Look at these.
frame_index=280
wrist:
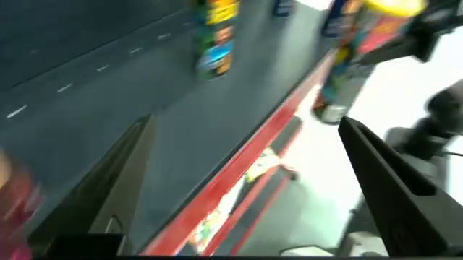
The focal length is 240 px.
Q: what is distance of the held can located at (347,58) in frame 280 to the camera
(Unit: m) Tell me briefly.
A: About 0.369 m from the camera.
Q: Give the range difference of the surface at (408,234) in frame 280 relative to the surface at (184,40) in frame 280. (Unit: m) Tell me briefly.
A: About -0.447 m.
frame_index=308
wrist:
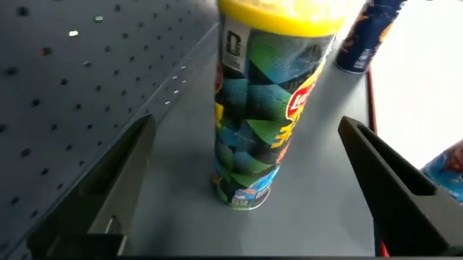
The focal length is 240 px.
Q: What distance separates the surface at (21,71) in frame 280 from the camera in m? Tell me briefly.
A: 0.332 m from the camera.
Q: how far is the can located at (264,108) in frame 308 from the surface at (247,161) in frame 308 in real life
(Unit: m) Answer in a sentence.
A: I'd say 0.057 m.
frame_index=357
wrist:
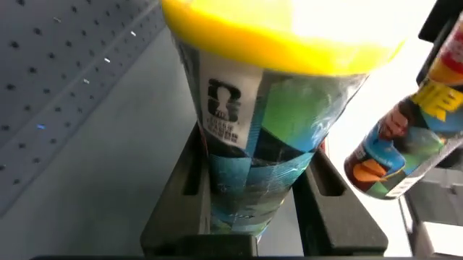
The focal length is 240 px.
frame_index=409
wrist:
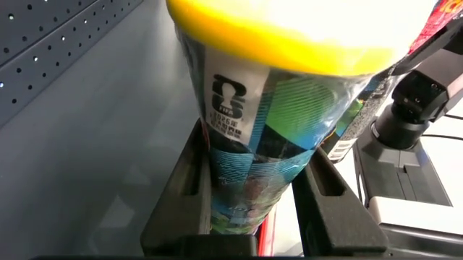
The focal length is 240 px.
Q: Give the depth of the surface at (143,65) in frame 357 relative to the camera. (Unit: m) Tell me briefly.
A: 0.380 m from the camera.
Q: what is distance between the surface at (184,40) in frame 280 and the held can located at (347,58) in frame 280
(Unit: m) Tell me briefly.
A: 0.337 m or so.
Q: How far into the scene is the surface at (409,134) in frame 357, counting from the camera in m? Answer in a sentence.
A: I'd estimate 0.205 m.
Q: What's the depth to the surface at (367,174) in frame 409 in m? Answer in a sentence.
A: The camera is 0.455 m from the surface at (367,174) in frame 409.
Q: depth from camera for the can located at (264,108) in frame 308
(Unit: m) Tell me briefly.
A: 0.144 m, roughly.
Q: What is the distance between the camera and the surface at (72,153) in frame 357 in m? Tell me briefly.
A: Around 0.259 m.
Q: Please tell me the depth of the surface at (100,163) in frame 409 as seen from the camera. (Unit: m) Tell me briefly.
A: About 0.240 m from the camera.
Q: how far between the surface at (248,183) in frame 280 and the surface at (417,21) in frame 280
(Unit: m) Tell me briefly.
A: Roughly 0.572 m in a straight line.
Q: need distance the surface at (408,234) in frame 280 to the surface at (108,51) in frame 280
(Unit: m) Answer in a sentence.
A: It comes to 0.480 m.
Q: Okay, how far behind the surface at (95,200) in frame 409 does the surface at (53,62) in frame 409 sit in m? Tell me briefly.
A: 0.090 m behind.
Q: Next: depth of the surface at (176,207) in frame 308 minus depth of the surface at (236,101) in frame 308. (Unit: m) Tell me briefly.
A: Approximately 0.102 m.
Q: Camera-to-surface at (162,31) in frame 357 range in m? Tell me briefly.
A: Depth: 0.456 m.
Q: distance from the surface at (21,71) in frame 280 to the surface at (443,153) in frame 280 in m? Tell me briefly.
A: Roughly 0.821 m.
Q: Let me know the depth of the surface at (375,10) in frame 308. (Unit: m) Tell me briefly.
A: About 0.363 m from the camera.
